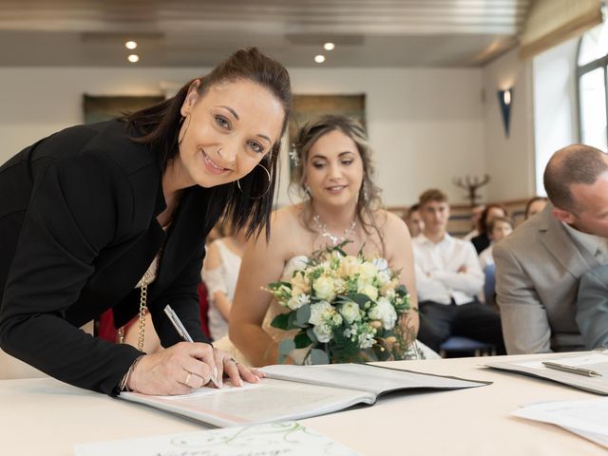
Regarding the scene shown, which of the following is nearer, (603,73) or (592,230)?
(592,230)

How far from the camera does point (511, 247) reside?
9.25 ft

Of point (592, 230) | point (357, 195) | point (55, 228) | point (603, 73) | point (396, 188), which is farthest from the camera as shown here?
point (396, 188)

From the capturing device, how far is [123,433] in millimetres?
1119

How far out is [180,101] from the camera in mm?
1747

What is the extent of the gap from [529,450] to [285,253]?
2.06 metres

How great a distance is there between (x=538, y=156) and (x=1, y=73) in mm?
7777

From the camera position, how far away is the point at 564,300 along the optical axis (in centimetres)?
274

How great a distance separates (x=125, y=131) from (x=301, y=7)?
8.22 m

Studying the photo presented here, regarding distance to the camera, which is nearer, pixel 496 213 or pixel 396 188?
pixel 496 213

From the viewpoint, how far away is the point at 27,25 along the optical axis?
9172 mm

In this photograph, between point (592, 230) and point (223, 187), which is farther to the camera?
point (592, 230)

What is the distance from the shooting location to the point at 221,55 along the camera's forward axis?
10773 mm

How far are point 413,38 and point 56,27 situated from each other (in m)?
4.52

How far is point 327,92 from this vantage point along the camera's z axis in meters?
11.7

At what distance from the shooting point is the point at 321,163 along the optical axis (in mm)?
3092

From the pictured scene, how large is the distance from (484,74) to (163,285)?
36.0ft

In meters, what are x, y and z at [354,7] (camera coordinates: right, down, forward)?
(0.64, -2.77, 9.61)

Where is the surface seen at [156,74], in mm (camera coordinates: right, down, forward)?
(-2192, -2276, 11375)

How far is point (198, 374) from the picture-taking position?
1361mm

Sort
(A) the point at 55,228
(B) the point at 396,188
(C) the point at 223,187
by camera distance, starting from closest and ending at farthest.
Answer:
(A) the point at 55,228 < (C) the point at 223,187 < (B) the point at 396,188

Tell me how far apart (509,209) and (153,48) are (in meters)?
5.49

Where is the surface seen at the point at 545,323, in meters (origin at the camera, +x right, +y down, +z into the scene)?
(0.87, 0.34, 2.76)
